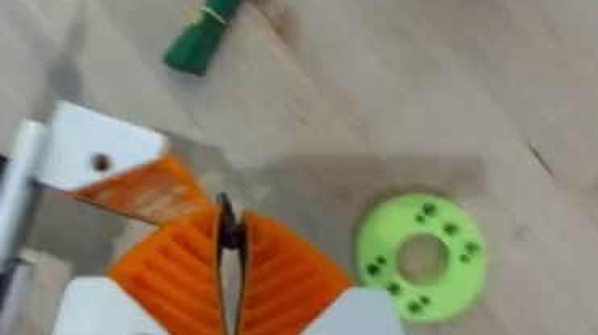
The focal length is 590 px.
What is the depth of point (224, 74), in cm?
44.5
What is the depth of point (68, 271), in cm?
46.6
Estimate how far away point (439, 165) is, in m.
0.429
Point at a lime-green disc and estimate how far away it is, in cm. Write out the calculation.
Position in the image: (416, 215)
Opposite edges: (372, 211), (474, 300)
Span in the image = √((474 - 372)² + (300 - 211)²) = 135 px
True span ≈ 9.4 cm
Depth = focal length × true span / span in the image = 590 × 9.4 / 135 = 41.1 cm
